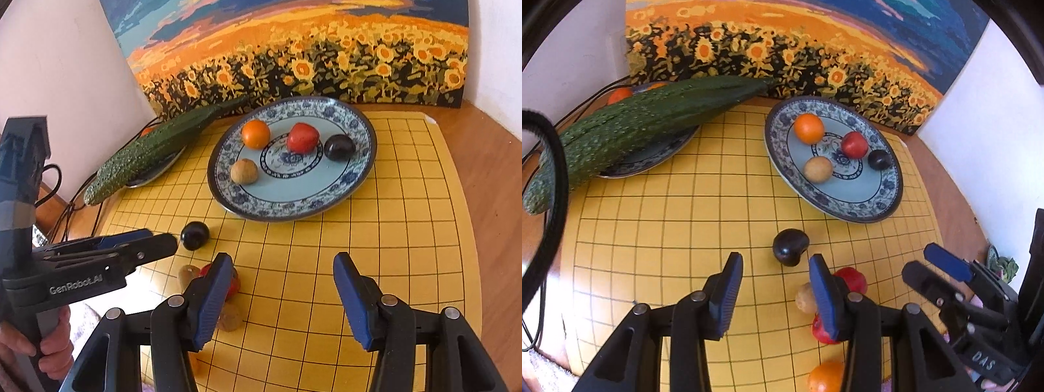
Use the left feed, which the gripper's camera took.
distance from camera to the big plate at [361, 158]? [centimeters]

19.8

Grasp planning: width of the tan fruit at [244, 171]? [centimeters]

2.8

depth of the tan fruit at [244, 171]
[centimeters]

20.8

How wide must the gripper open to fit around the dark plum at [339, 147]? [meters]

0.029

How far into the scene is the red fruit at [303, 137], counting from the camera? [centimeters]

20.6

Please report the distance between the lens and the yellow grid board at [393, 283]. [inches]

5.5

